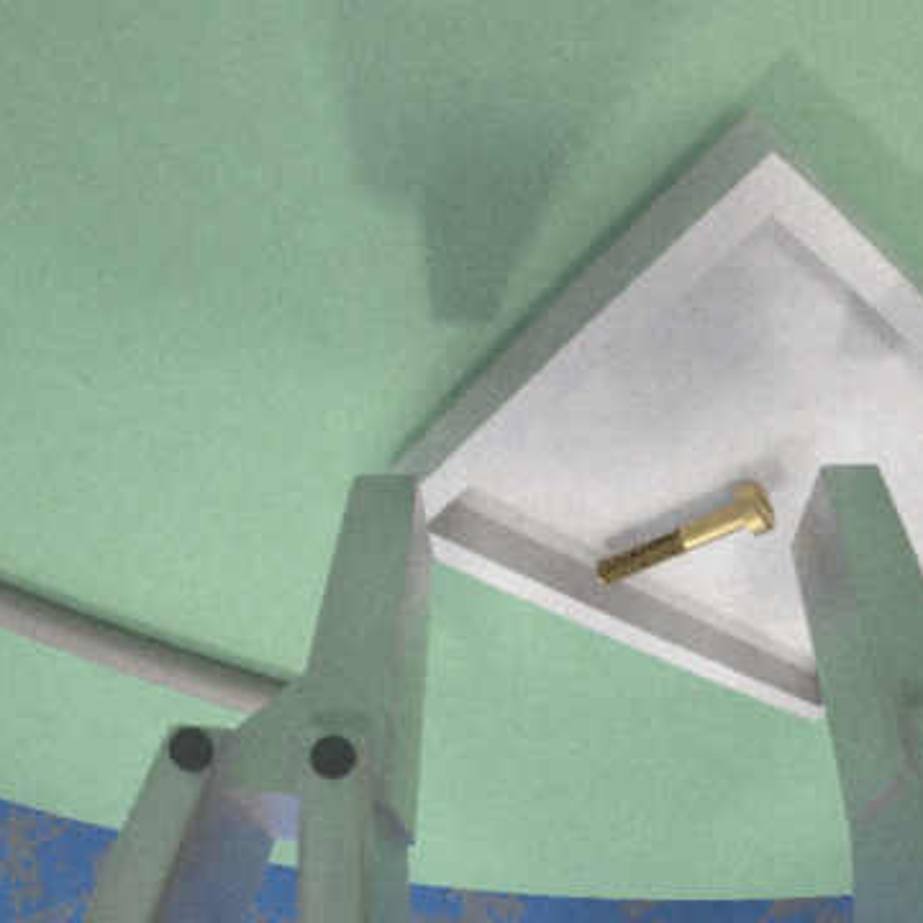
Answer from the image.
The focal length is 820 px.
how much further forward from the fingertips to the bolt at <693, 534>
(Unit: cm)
1.8 centimetres

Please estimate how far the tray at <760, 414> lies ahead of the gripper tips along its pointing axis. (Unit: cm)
2.5 centimetres

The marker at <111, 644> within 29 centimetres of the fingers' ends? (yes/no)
yes

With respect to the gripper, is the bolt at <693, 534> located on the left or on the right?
right

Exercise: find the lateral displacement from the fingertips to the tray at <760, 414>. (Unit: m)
right by 0.025 metres

